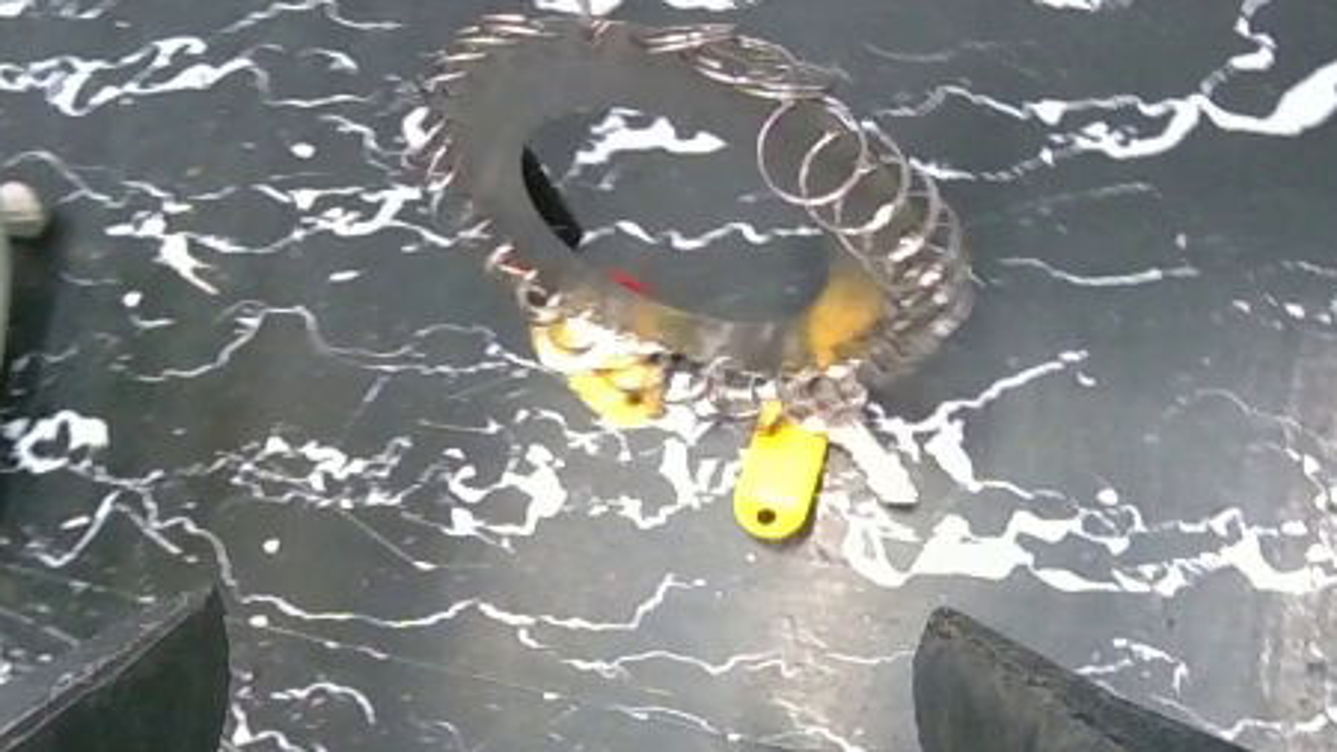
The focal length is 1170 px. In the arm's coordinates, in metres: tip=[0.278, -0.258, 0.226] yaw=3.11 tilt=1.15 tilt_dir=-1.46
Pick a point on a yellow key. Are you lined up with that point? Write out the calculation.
Yellow key: at (779, 480)
Spot straight below the gripper: (778, 723)
Error right in the picture ≈ 0.005 m
Error up in the picture ≈ 0.071 m
Picture right, in the arm's axes = (cos(yaw), sin(yaw)) = (cos(3.11), sin(3.11)) = (-1.000, 0.032)
Picture up, in the arm's axes = (-sin(yaw), cos(yaw)) = (-0.032, -1.000)
Move = error right × picture right + error up × picture up = 0.005 × (-1.000, 0.032) + 0.071 × (-0.032, -1.000) = (-0.007, -0.071) m
Target = tip + move = (0.278, -0.258) + (-0.007, -0.071) = (0.271, -0.329) m
Length of the move = √((-0.007)² + (-0.071)²) = 0.071 m
Lined up (within 0.02 m)? 0.071 ≥ 0.02, so no
